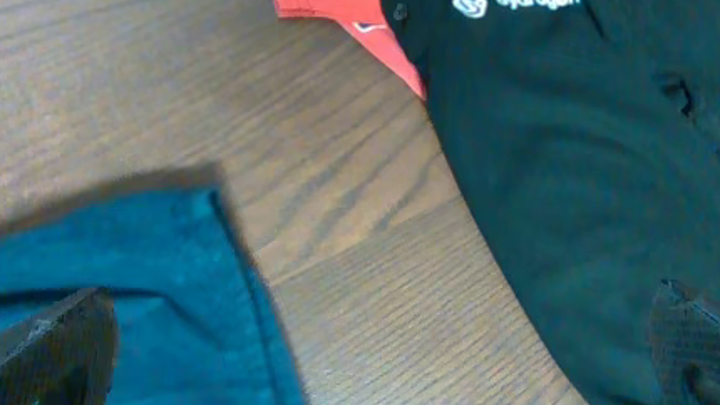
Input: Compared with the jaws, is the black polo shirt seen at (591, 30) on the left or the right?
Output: right
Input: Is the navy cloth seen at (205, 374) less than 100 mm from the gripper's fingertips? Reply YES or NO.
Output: NO
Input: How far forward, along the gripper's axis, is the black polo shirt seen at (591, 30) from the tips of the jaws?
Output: around 281 mm
